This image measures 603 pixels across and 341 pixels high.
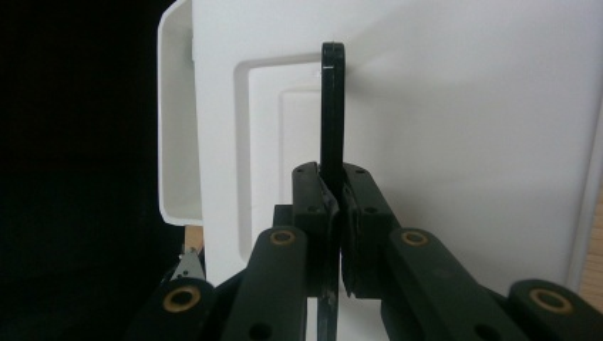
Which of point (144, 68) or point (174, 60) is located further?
point (144, 68)

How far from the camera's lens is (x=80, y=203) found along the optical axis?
1.01 metres

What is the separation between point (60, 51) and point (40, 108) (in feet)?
0.59

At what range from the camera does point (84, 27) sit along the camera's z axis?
3.077 feet

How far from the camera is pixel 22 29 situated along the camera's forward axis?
852 millimetres

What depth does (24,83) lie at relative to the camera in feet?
2.91

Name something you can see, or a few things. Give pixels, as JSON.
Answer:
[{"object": "black handle", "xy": [332, 107]}]

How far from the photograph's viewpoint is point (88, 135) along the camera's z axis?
1014 millimetres

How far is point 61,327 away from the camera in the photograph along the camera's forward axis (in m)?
0.93

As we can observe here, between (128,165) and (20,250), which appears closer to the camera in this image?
(20,250)

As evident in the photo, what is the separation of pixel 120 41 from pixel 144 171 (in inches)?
17.66

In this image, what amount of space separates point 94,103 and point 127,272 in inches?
23.33

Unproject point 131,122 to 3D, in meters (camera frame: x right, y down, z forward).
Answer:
(-0.600, -0.168, 1.090)

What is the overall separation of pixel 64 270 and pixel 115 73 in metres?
0.65

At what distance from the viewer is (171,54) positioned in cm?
35.9

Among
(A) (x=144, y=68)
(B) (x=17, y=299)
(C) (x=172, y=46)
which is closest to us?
(C) (x=172, y=46)

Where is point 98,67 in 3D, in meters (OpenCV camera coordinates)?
(-0.652, -0.332, 0.989)

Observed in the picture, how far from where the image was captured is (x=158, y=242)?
118.2cm
